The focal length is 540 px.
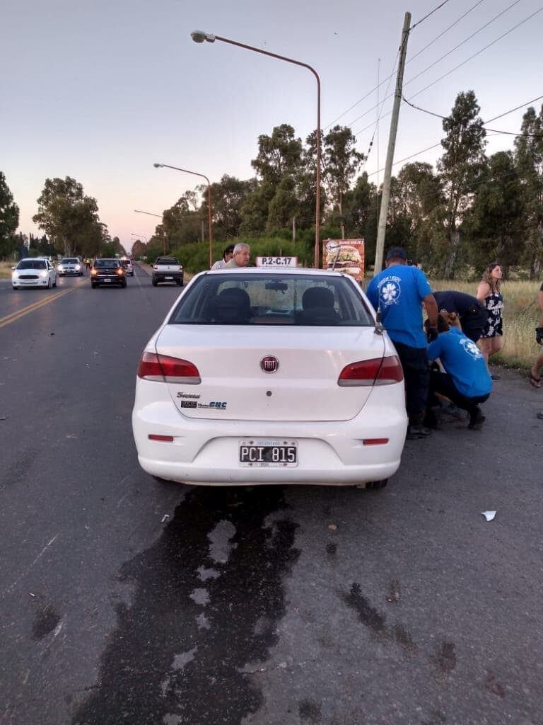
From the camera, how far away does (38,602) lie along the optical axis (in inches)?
104

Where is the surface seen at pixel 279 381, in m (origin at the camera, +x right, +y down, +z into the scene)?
(0.05, 0.11, 3.09)

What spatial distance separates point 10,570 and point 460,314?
542cm

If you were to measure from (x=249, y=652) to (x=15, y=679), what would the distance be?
3.03ft

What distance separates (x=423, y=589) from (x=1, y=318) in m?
14.3

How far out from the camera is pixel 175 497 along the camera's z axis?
12.5 feet

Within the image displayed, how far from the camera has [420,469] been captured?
4.38m

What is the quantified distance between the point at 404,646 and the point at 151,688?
1.06 metres

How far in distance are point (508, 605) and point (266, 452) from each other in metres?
1.42

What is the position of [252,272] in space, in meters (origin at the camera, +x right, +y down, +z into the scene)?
(-0.15, -0.70, 4.24)

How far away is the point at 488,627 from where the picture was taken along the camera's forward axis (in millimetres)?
2463

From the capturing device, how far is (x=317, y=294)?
392 centimetres

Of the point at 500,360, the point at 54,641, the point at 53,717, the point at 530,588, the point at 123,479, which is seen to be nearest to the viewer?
the point at 53,717

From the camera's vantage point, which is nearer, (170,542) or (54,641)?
(54,641)

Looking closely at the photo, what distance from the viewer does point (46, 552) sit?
10.1 feet

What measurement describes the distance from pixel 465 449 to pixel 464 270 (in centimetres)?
3687

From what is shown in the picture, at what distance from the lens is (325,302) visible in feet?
12.7

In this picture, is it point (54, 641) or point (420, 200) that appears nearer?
point (54, 641)

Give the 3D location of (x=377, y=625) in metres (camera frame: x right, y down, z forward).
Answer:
(0.48, 1.19, 2.47)

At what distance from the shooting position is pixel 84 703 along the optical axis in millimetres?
2021

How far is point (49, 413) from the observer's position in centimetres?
584

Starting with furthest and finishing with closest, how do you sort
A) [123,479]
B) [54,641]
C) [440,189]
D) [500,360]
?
[440,189] > [500,360] > [123,479] > [54,641]

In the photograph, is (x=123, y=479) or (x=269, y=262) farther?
(x=269, y=262)
